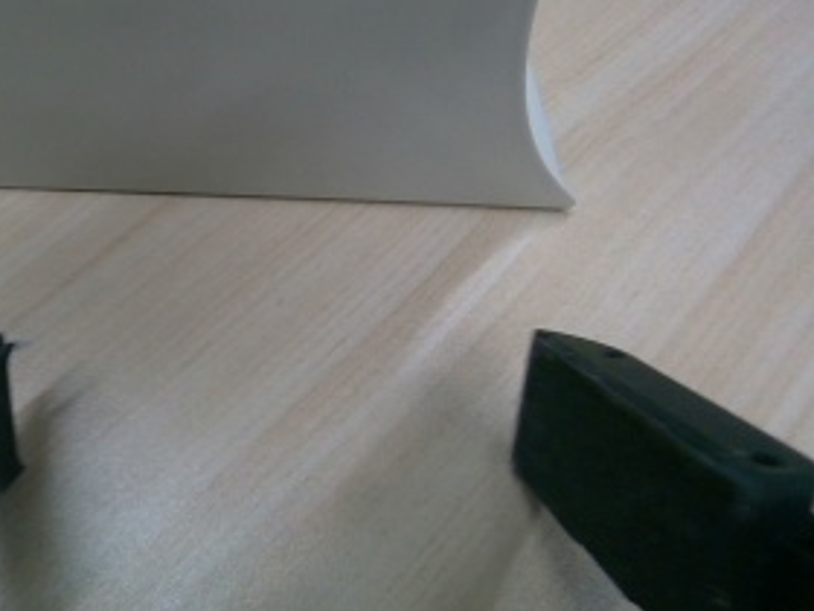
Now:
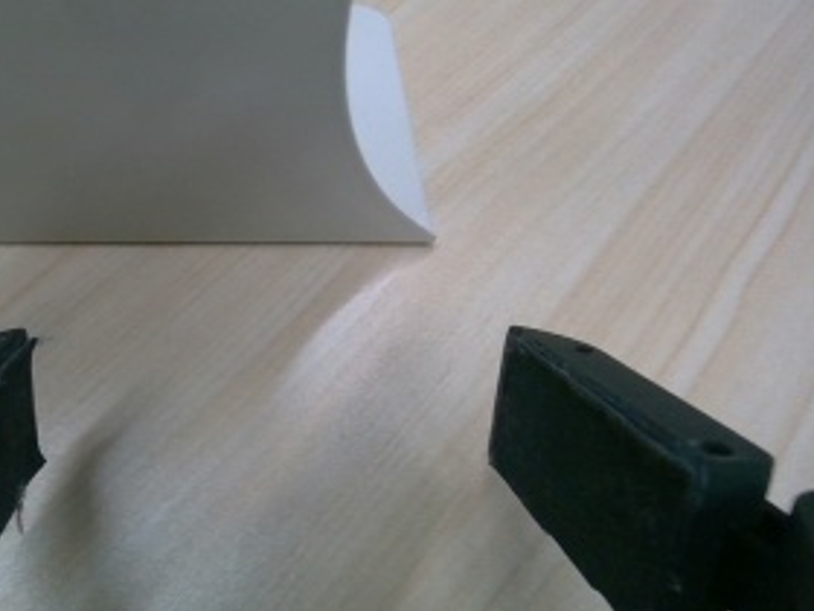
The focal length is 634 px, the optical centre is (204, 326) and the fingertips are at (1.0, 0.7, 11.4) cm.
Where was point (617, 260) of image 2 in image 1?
[778, 235]
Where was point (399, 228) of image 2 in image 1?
[539, 191]
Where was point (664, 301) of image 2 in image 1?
out of view
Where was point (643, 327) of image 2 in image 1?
[812, 309]
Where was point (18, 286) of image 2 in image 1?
[111, 237]
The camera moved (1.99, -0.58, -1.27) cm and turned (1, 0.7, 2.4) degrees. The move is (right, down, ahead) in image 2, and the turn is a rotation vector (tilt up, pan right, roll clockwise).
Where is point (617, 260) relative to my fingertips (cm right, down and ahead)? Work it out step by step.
In image 1: (778, 235)
Lens distortion: small
Without the rotation = (778, 235) rotated by (-1, -0.7, -2.4) degrees = (759, 224)
Shift in x = 759 − 617 = 142 px
Pixels from centre = 759 − 204 = 555 px
Depth = (focal length × move right − pixels from centre × move ahead) / shift = (634 × 1.99 − 555 × (-1.27)) / 142 = (1261.66 − (-704.85)) / 142 = 1966.51 / 142 = 13.8 cm
Right of the camera = (x − centre x) × depth / focal length = (617 − 204) × 13.8 / 634 = 9.0 cm
Down from the camera = (y − centre y) × depth / focal length = (260 − 326) × 13.8 / 634 = -1.4 cm
From the fingertips = (right, down, depth) − fingertips = (9.0, -1.4, 13.8) − (1.0, 0.7, 11.4) = (8.0, -2.1, 2.4) cm
Would the fingertips close on that exact spot? no
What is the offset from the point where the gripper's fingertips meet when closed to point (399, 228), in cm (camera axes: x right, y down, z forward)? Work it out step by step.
In image 1: (539, 191)
Lens distortion: small
Without the rotation = (539, 191) rotated by (-1, -0.7, -2.4) degrees = (522, 190)
Shift in x = 522 − 399 = 123 px
Pixels from centre = 522 − 204 = 318 px
Depth = (focal length × move right − pixels from centre × move ahead) / shift = (634 × 1.99 − 318 × (-1.27)) / 123 = (1261.66 − (-403.86)) / 123 = 1665.52 / 123 = 13.5 cm
Right of the camera = (x − centre x) × depth / focal length = (399 − 204) × 13.5 / 634 = 4.2 cm
Down from the camera = (y − centre y) × depth / focal length = (228 − 326) × 13.5 / 634 = -2.1 cm
From the fingertips = (right, down, depth) − fingertips = (4.2, -2.1, 13.5) − (1.0, 0.7, 11.4) = (3.2, -2.8, 2.1) cm
Would the fingertips close on that exact spot? no
